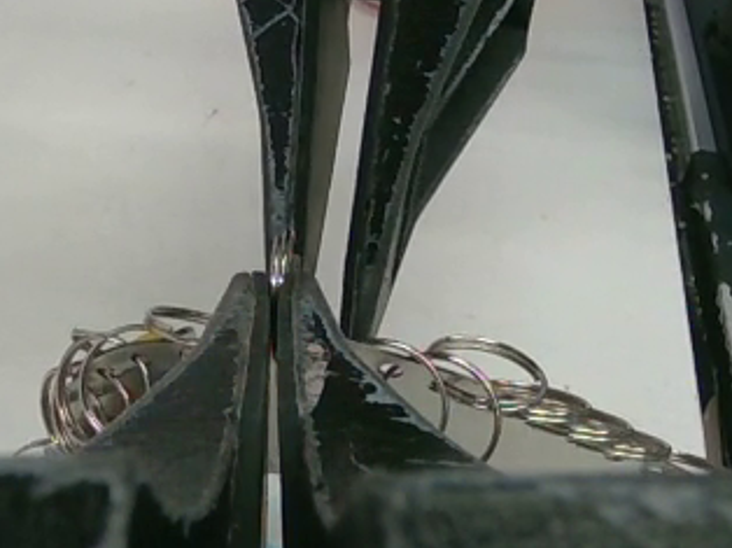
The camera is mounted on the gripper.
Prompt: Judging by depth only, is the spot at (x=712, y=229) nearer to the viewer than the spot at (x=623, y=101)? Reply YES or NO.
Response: YES

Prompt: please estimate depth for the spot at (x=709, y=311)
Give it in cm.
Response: 35.2 cm

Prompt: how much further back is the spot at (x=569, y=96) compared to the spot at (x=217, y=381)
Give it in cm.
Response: 33.6 cm

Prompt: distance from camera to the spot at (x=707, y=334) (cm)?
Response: 34.5 cm

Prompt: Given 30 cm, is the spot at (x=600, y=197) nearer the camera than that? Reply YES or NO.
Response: NO

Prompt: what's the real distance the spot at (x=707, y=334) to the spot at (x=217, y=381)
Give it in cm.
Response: 28.3 cm

